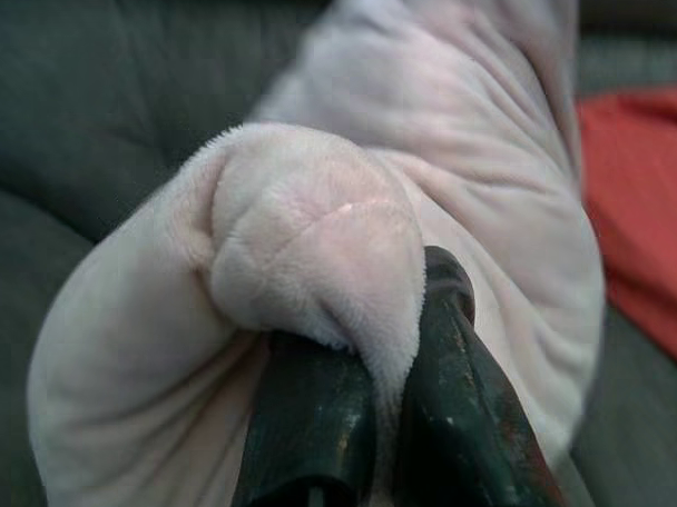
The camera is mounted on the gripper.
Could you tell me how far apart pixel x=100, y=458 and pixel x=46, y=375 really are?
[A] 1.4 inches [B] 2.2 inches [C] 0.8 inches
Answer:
C
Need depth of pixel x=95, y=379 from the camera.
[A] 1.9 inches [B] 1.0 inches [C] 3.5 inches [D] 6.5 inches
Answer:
C
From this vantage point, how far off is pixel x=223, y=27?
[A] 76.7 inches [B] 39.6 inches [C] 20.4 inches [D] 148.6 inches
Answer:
C
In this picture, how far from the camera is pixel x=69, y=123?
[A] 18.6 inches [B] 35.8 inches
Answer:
A
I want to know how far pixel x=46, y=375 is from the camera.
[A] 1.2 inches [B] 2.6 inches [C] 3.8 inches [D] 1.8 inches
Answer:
C
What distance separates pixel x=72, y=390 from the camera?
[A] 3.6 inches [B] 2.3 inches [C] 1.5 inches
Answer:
A
